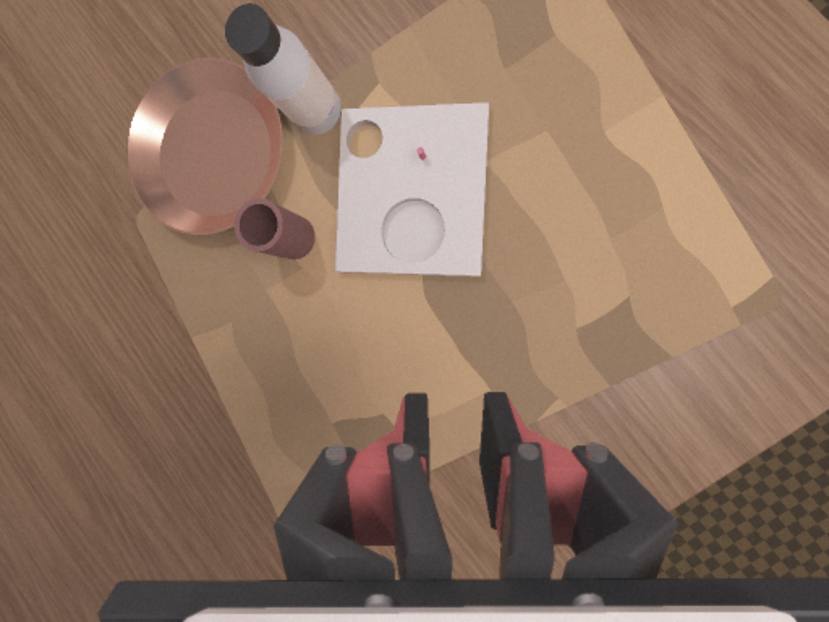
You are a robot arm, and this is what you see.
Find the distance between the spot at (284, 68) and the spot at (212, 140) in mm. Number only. 135
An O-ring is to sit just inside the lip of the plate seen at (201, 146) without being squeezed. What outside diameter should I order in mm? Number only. 147
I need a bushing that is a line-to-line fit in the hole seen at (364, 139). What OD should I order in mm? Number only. 31
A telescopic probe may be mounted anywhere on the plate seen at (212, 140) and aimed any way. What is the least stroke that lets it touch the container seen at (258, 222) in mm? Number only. 14
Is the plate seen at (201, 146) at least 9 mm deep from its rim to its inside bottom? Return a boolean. true
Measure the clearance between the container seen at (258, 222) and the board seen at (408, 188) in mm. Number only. 23
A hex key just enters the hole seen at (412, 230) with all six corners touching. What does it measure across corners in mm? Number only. 52
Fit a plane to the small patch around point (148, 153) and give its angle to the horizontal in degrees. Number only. 40
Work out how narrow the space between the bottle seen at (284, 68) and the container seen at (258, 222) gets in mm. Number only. 70
